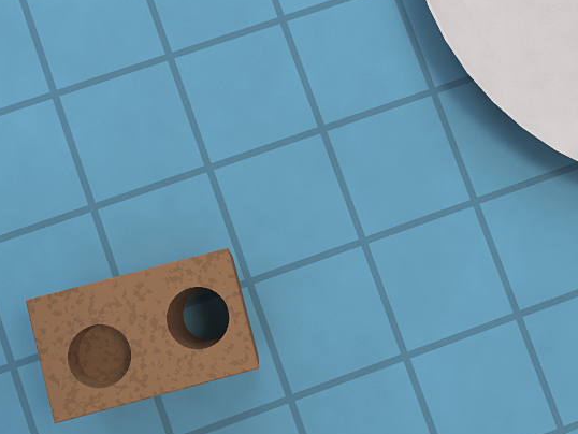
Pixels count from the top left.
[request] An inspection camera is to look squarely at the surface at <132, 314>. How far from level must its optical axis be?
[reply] approximately 90°
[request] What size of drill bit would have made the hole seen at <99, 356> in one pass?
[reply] approximately 0.022 m
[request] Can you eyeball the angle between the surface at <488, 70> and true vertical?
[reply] approximately 64°
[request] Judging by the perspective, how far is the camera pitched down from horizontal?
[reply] approximately 82°
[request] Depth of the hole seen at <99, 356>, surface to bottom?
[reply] approximately 0.013 m
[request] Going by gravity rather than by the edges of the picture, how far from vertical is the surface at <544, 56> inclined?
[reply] approximately 90°
